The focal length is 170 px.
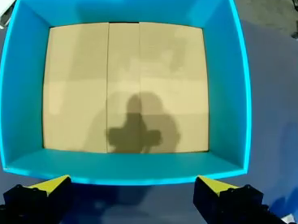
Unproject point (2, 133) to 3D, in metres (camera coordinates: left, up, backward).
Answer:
(0.215, -0.032, -0.186)

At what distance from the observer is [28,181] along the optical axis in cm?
31.5

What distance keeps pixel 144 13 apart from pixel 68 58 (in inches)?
7.25

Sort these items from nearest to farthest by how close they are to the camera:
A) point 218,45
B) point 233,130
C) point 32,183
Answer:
point 233,130 < point 218,45 < point 32,183

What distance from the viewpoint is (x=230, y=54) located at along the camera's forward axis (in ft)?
0.83

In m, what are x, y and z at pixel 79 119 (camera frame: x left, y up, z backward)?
(0.140, -0.016, -0.327)

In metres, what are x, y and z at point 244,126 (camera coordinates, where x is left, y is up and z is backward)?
(-0.140, -0.020, -0.224)

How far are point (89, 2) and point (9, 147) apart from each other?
28.6 cm

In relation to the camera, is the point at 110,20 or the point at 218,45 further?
the point at 110,20

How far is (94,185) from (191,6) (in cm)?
41.3

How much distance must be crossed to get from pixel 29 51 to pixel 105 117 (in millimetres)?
203

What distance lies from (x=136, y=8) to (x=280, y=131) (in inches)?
18.79

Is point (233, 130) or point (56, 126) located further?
point (56, 126)

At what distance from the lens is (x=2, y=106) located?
18.9 cm

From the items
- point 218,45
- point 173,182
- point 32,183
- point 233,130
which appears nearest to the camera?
point 173,182

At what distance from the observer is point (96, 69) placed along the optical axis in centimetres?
33.1

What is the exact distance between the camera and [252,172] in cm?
36.9

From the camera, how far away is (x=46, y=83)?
1.047 ft

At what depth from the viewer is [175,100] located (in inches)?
13.61

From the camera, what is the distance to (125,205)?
0.34m

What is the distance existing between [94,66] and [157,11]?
0.561 ft

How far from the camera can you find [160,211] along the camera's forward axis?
1.132 ft
